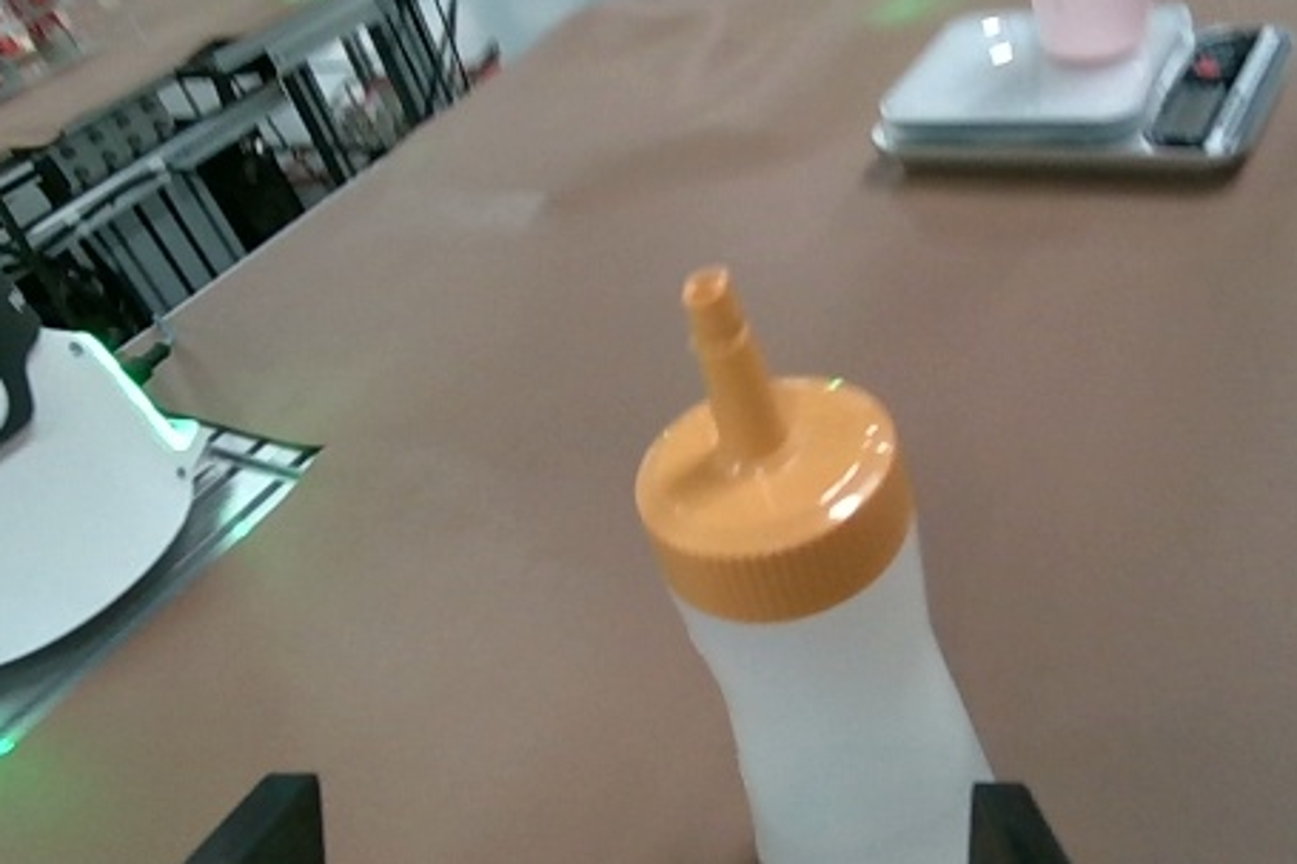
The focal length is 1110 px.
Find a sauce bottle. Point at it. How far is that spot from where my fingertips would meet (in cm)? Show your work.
Where the fingertips would meet: pixel (655, 803), depth ≈ 16.4 cm
Sauce bottle: pixel (805, 645), depth ≈ 21.3 cm
Ahead = object depth − fingertip depth = 21.3 − 16.4 = 4.9 cm
Right of the fingertips ≈ 2.6 cm
Down from the fingertips ≈ -1.3 cm
Distance = √(ahead² + right² + down²) = √(4.9² + 2.6² + (-1.3)²) = 5.7 cm
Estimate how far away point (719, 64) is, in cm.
84.6
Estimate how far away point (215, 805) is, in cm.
39.2
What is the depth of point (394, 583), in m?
0.464
